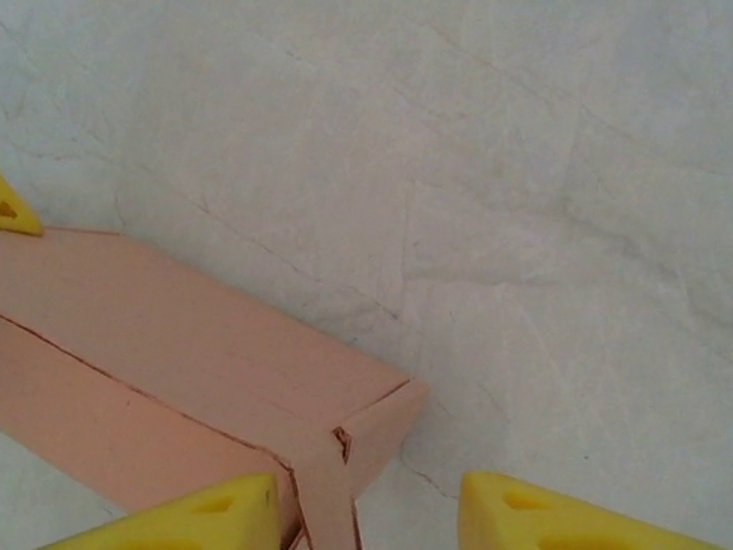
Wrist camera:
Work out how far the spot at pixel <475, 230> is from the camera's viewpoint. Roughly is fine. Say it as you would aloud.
Twenty-five centimetres
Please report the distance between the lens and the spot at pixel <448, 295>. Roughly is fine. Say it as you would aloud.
Twenty-four centimetres
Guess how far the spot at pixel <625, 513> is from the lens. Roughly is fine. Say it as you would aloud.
Twenty-three centimetres
